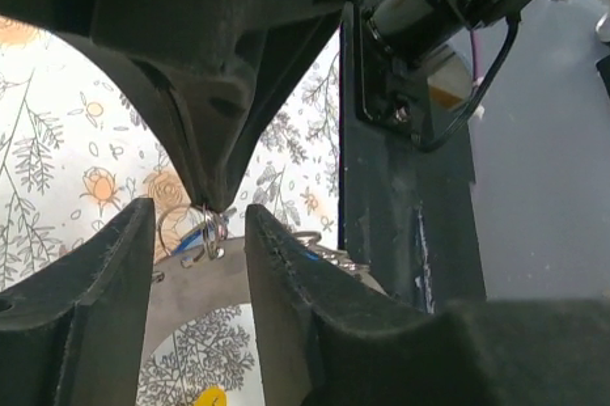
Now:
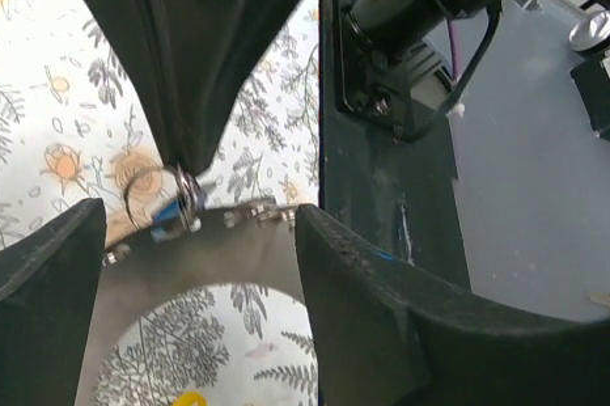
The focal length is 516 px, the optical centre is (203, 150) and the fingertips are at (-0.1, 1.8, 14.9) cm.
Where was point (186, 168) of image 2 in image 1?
[210, 207]
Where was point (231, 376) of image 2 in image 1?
[256, 380]
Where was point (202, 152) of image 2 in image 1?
[223, 195]
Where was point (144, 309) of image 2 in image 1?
[176, 324]
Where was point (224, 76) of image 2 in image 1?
[240, 142]
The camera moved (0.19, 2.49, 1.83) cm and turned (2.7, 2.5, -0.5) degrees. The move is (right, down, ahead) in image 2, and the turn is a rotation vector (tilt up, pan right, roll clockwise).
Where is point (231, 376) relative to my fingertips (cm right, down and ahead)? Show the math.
Match in image 1: (256, 380)
Lens distortion: small
With the camera's turn undone = (256, 380) rotated by (-2.7, -2.5, 0.5) degrees = (232, 409)
Shift in y = 409 - 376 = 33 px
Pixels from centre = 409 - 150 = 259 px
Depth = (focal length × move down - pixels from centre × move ahead) / shift = (516 × 2.49 - 259 × 1.83) / 33 = (1284.84 - 473.97) / 33 = 810.87 / 33 = 24.6 cm
Right of the camera = (x - centre x) × depth / focal length = (231 - 203) × 24.6 / 516 = 1.3 cm
Down from the camera = (y - centre y) × depth / focal length = (376 - 150) × 24.6 / 516 = 10.8 cm
From the fingertips = (right, down, depth) - fingertips = (1.3, 10.8, 24.6) - (-0.1, 1.8, 14.9) = (1.4, 9.0, 9.7) cm
Would the fingertips close on that exact spot? no
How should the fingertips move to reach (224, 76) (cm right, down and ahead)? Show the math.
Match in image 1: (240, 142)
Lens distortion: small
With the camera's turn undone = (240, 142) rotated by (-2.7, -2.5, 0.5) degrees = (217, 167)
Shift in y = 167 - 76 = 91 px
Pixels from centre = 167 - 150 = 17 px
Depth = (focal length × move down - pixels from centre × move ahead) / shift = (516 × 2.49 - 17 × 1.83) / 91 = (1284.84 - 31.11) / 91 = 1253.73 / 91 = 13.8 cm
Right of the camera = (x - centre x) × depth / focal length = (224 - 203) × 13.8 / 516 = 0.6 cm
Down from the camera = (y - centre y) × depth / focal length = (76 - 150) × 13.8 / 516 = -2.0 cm
From the fingertips = (right, down, depth) - fingertips = (0.6, -2.0, 13.8) - (-0.1, 1.8, 14.9) = (0.7, -3.8, -1.1) cm
Would the fingertips close on that exact spot? no
